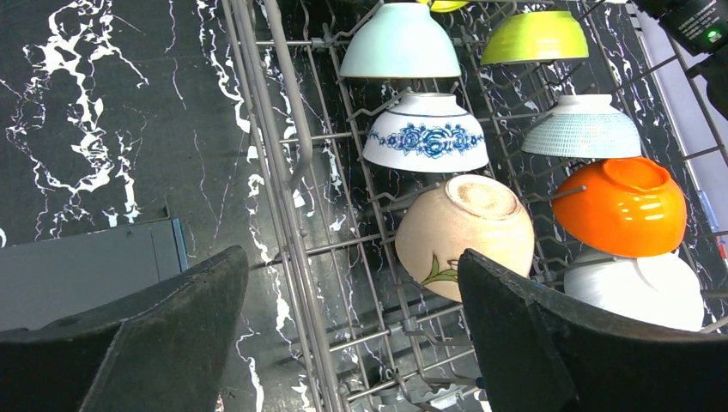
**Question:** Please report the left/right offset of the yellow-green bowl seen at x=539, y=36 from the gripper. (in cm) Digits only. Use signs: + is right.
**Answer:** 19.2

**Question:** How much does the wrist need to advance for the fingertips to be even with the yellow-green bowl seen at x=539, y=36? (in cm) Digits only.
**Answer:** 30.1

